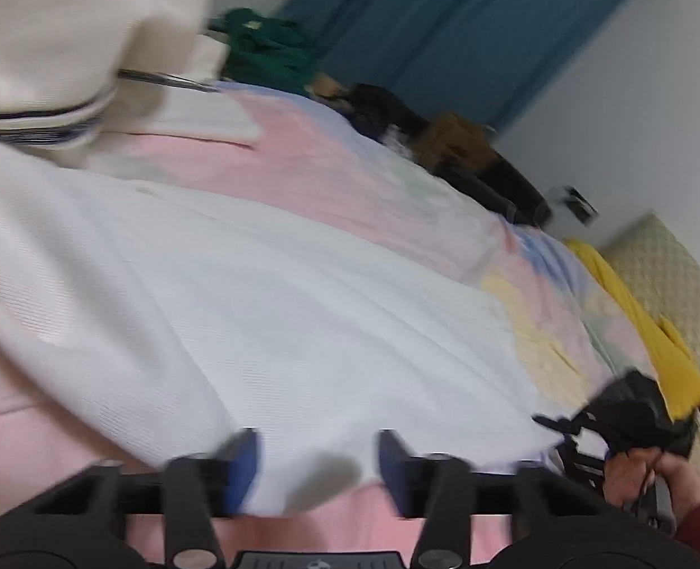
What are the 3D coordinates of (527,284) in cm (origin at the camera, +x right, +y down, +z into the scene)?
(39.5, -1.0, 88.7)

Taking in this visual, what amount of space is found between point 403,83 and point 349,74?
267mm

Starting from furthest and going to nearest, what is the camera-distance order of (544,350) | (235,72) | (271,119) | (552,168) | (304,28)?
(552,168) → (304,28) → (235,72) → (544,350) → (271,119)

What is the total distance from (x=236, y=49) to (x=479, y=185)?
3.097 feet

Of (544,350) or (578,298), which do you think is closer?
(544,350)

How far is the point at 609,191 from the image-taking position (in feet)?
5.499

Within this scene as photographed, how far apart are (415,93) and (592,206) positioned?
38.53 inches

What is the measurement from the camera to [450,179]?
1.400 m

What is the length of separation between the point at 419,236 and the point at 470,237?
214mm

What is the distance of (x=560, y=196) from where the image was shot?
6.101ft

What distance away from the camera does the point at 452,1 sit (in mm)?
1587

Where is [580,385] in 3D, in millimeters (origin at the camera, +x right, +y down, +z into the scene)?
(448, 178, 714)

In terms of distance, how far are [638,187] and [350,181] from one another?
1.688m

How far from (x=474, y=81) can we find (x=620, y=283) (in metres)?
1.191

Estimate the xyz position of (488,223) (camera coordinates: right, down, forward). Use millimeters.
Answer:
(314, -145, 925)

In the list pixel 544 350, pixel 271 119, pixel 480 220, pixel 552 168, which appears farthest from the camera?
pixel 552 168

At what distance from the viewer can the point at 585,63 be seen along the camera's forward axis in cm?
178.9

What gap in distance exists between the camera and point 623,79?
1.634 m

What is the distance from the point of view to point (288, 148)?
52.3cm

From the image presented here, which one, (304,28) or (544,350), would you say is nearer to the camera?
(544,350)

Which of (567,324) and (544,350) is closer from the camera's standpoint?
(544,350)

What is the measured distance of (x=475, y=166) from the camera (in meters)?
1.919

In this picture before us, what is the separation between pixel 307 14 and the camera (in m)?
1.500
